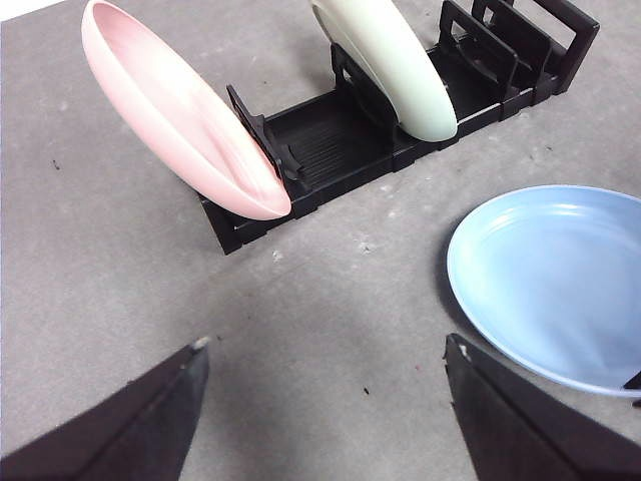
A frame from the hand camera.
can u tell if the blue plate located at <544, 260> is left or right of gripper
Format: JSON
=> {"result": "right"}
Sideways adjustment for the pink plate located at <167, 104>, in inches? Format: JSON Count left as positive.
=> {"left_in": 5.0}
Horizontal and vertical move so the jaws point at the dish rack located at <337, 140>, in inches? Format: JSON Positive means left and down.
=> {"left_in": -0.3, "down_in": -0.2}
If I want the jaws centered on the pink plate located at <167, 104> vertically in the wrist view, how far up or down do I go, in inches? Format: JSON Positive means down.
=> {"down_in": -1.8}
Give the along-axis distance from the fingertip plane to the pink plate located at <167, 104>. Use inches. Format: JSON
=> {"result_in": 10.5}
